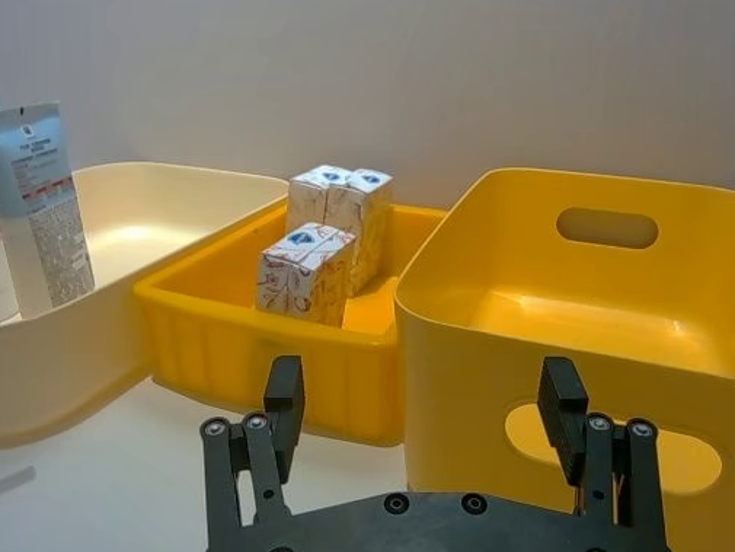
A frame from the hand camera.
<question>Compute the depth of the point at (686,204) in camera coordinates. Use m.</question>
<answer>0.438 m</answer>
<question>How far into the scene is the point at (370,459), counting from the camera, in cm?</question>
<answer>32.9 cm</answer>
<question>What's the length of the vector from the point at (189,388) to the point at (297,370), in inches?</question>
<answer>9.6 in</answer>
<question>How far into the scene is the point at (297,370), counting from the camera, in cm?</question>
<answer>16.6 cm</answer>
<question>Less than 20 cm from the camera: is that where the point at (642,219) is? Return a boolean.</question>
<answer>false</answer>
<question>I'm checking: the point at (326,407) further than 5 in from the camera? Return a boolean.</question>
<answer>true</answer>
